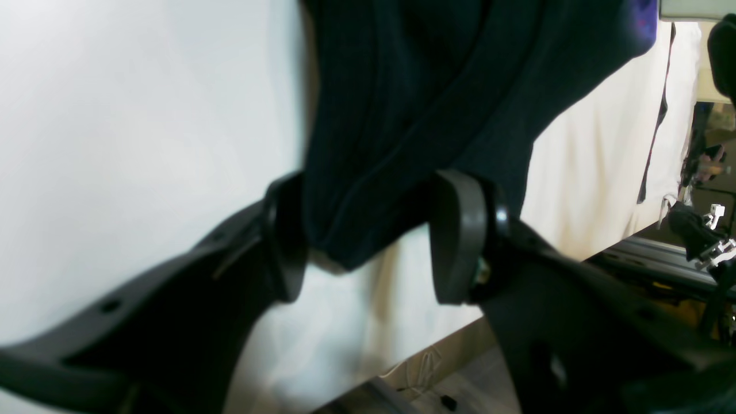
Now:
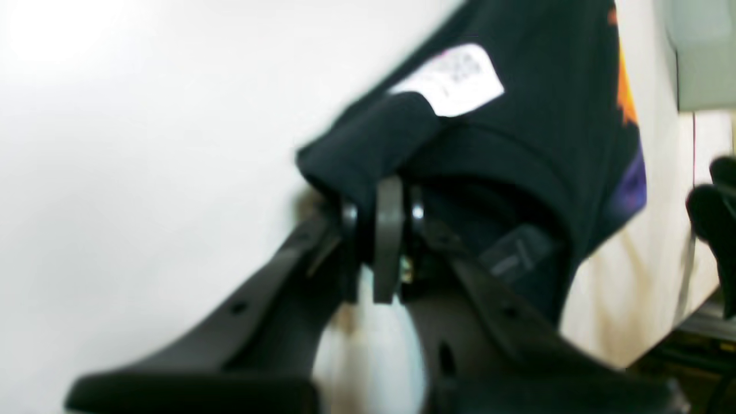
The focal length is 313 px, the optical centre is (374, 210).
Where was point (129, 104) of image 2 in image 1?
out of view
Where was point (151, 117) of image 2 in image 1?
out of view
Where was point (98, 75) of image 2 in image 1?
out of view
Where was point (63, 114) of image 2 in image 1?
out of view
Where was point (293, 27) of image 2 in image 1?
out of view
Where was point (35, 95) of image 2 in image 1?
out of view
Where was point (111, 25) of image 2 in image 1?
out of view
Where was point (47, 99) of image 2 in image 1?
out of view
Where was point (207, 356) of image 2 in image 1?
on the gripper
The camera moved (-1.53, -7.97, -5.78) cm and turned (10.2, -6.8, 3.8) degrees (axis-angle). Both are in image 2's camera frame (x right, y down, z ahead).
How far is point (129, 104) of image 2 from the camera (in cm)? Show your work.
In image 1: out of view, so can't triangulate
Depth by eye: about 10.8 cm
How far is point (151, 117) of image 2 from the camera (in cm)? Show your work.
In image 1: out of view, so can't triangulate
Depth by eye: about 11.1 cm
